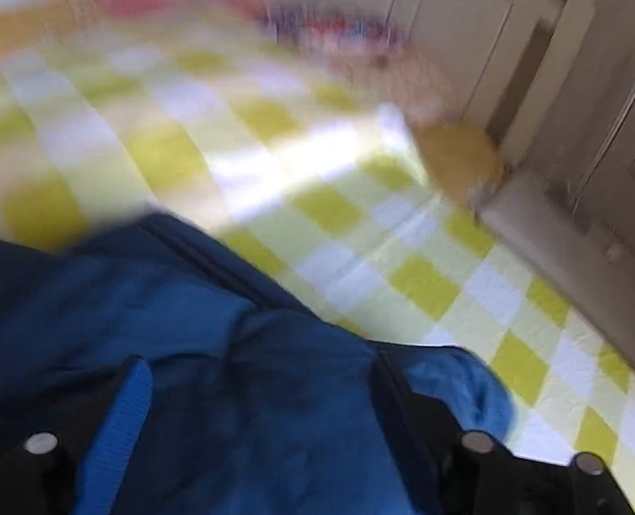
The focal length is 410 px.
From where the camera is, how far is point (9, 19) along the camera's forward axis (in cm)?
88.8

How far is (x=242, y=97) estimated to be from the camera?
1.289ft

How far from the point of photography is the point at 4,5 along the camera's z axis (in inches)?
42.84

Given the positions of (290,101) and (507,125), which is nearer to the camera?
(290,101)

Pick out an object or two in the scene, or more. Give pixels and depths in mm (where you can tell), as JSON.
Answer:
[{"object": "nightstand", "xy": [564, 240], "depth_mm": 786}, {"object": "jacket", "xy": [195, 354]}]

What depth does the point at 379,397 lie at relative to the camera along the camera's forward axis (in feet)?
0.36

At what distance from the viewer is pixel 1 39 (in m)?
0.78

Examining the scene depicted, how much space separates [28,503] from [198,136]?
33.6 centimetres

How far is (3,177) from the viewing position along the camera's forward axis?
0.26 m

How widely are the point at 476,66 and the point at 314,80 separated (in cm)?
71.0

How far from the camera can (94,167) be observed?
289mm

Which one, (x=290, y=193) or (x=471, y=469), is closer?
(x=471, y=469)

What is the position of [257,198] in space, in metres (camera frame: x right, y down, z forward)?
(-0.054, -0.053, 0.367)

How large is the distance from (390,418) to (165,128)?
1.047ft

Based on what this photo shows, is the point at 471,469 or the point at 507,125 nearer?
the point at 471,469

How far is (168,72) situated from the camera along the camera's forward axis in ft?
1.26

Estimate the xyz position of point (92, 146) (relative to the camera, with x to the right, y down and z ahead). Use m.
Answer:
(-0.183, -0.093, 0.297)

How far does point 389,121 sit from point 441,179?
1.162ft
